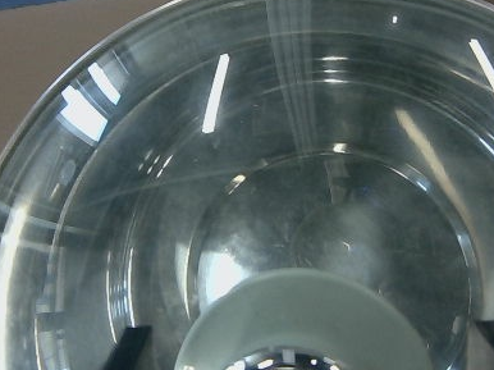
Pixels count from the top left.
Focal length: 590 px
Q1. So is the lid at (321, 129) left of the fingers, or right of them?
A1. right

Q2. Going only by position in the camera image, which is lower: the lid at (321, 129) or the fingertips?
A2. the fingertips

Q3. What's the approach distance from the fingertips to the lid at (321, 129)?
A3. 4.3 in

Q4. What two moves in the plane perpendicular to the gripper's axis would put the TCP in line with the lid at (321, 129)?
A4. 0.5 in to the right, then 1.8 in up

